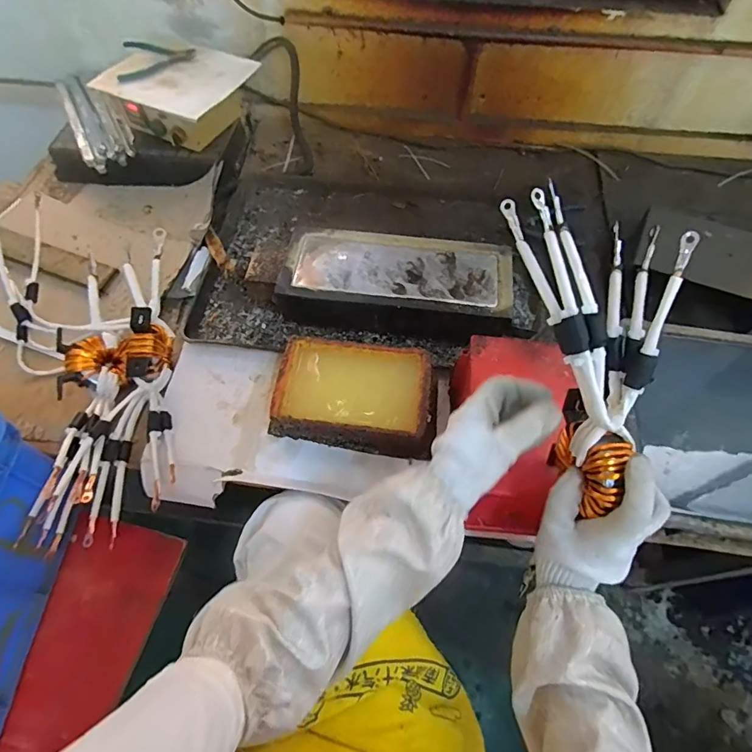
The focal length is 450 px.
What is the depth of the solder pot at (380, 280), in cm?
70.7
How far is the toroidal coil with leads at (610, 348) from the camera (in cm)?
38.4
